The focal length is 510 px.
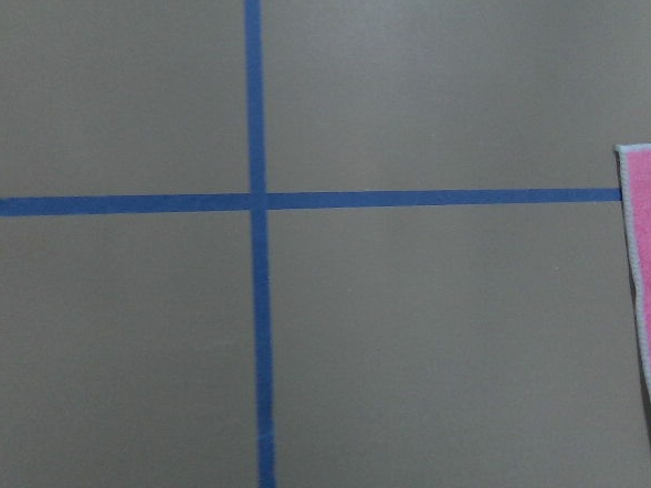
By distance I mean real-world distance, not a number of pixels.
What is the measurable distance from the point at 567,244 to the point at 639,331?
0.311 ft

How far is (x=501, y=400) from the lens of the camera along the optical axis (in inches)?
14.11

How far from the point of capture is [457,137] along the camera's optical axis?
36.1 cm

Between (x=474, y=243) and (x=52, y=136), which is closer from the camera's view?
(x=52, y=136)

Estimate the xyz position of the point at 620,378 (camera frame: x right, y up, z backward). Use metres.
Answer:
(0.226, -0.103, -0.391)

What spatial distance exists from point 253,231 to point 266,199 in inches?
0.85

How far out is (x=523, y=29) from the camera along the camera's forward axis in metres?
0.385

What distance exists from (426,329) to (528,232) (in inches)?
4.28

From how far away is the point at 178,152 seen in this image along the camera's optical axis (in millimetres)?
303

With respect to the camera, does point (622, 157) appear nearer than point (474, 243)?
No

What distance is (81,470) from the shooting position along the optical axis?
0.278 m

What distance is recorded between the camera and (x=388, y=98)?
34.7 centimetres

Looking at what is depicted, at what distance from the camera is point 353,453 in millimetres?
324

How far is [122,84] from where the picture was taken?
296 millimetres

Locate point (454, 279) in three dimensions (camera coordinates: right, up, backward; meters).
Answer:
(0.089, -0.025, -0.353)

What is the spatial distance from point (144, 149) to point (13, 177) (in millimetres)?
69

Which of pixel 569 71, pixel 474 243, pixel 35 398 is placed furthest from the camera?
pixel 569 71

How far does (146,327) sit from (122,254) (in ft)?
0.143

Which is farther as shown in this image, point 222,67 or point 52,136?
point 222,67

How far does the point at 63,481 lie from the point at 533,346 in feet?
1.017

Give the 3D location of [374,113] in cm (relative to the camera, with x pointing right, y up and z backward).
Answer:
(3.3, 8.8, -34.3)

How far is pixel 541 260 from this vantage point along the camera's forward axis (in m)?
0.376

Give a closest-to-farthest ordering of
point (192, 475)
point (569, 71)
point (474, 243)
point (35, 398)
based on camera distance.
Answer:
point (35, 398), point (192, 475), point (474, 243), point (569, 71)
